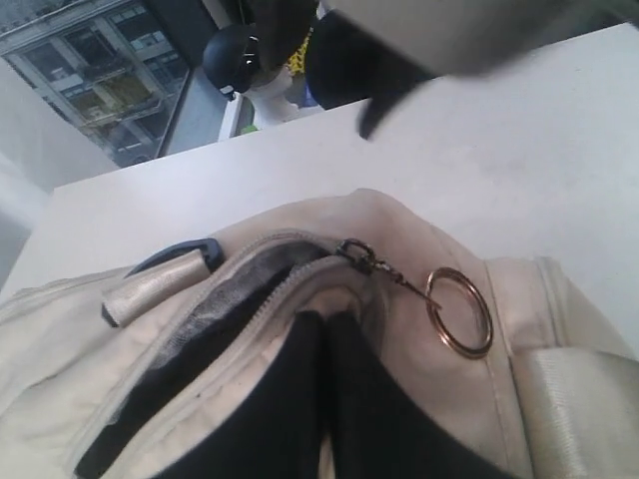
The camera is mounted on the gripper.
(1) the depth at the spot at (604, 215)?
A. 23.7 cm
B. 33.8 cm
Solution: B.
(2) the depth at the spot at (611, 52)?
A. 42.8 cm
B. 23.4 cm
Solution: A.
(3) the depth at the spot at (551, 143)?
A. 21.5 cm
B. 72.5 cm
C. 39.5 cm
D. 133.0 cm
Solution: C.
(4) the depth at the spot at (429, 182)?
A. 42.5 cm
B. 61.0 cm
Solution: A.
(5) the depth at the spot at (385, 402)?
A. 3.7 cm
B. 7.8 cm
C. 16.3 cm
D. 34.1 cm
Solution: B.
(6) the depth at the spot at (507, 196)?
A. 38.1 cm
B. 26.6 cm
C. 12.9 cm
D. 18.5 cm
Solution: A.
